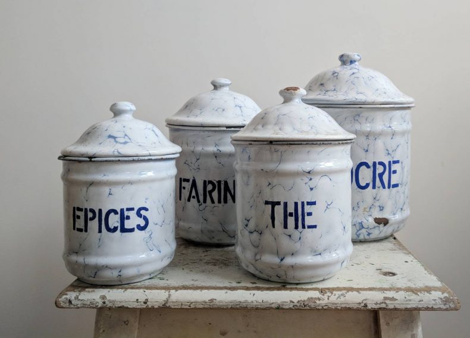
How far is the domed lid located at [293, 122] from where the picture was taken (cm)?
Close to 64.5 centimeters.
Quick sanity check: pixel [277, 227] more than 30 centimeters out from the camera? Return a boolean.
True
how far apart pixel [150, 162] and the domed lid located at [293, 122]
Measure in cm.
It's about 13.3 centimeters.
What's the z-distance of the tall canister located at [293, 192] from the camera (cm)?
Roughly 63.8 centimeters from the viewpoint.
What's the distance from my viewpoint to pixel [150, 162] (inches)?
Approximately 25.7 inches.
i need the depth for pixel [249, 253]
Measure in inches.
Estimated at 26.2 inches.
